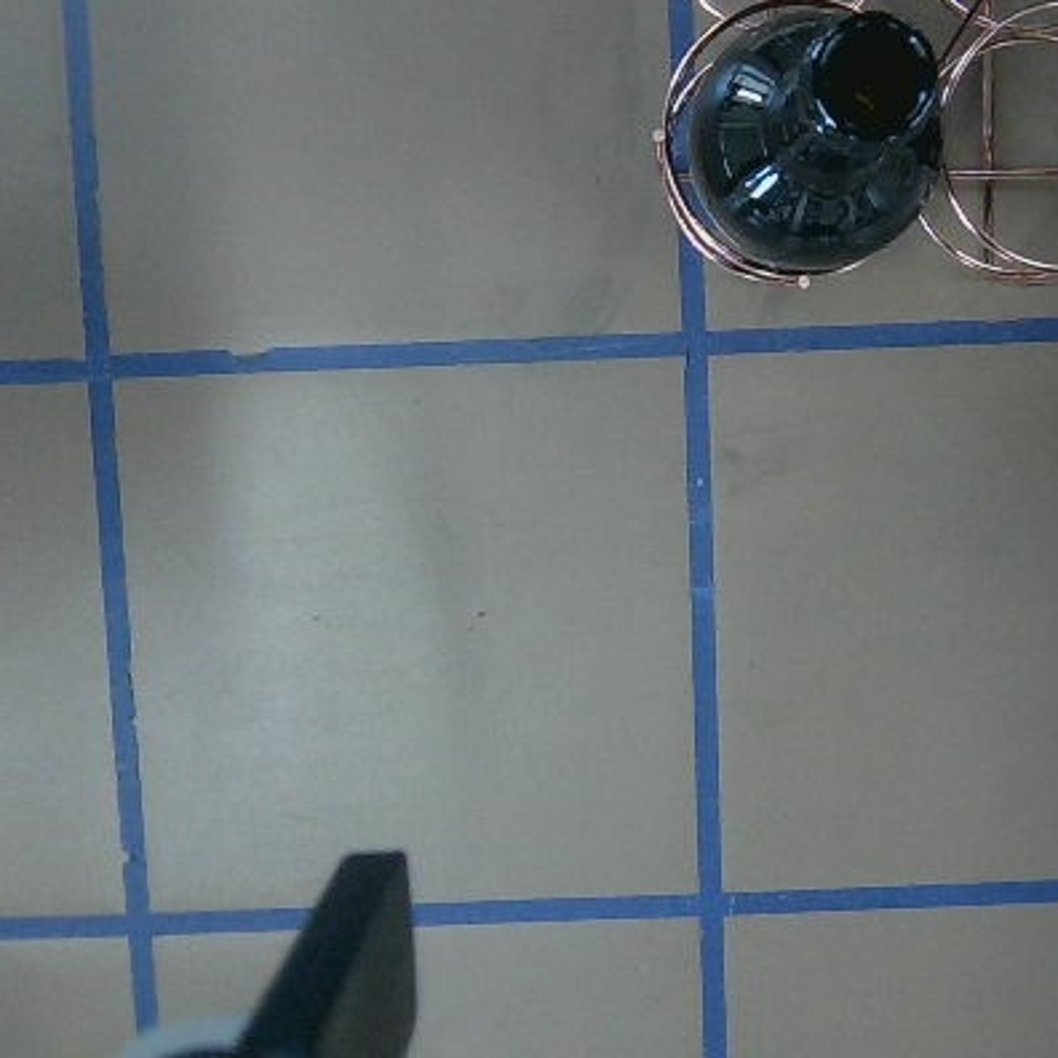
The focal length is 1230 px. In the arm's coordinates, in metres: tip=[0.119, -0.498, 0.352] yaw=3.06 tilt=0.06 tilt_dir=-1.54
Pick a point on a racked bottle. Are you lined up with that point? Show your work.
Racked bottle: pixel (816, 129)
Spot straight below the gripper: (726, 530)
Error right in the image ≈ 0.016 m
Error up in the image ≈ 0.115 m
Image right, in the arm's axes = (cos(yaw), sin(yaw)) = (cos(3.06), sin(3.06)) = (-0.997, 0.082)
Image up, in the arm's axes = (-sin(yaw), cos(yaw)) = (-0.082, -0.997)
Move = error right · image right + error up · image up = 0.016 · (-0.997, 0.082) + 0.115 · (-0.082, -0.997) = (-0.025, -0.113) m
Goal = tip + move = (0.119, -0.498) + (-0.025, -0.113) = (0.094, -0.611) m
Length of the move = √((-0.025)² + (-0.113)²) = 0.116 m
Lined up (within 0.02 m)? 0.116 ≥ 0.02, so no
